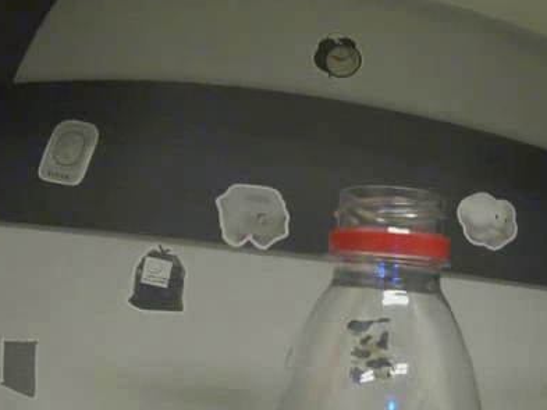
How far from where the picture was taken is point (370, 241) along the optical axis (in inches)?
3.65

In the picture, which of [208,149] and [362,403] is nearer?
[362,403]

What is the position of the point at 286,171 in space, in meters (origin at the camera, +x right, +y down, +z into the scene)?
(0.007, -0.024, 0.277)

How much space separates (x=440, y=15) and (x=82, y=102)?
0.866 feet

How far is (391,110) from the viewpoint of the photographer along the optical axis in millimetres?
285

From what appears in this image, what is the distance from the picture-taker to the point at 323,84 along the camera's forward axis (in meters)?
0.287

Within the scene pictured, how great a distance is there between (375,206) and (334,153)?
7.40 inches

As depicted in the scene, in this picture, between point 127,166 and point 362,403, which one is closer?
point 362,403

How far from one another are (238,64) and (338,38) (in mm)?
71

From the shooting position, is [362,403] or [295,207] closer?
[362,403]

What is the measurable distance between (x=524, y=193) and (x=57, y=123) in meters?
0.328

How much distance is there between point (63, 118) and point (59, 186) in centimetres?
5.4

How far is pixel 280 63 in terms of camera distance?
0.289 metres

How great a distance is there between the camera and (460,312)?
26.5 centimetres

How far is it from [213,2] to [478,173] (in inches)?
9.24

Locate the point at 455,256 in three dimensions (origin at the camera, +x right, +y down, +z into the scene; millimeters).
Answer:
(118, 35, 269)

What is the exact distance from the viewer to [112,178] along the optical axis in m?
0.276

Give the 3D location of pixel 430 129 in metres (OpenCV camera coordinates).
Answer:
(0.102, -0.061, 0.283)

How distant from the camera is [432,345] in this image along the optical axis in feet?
0.287

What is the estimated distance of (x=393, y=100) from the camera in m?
0.286

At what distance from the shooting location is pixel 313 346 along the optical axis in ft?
0.305
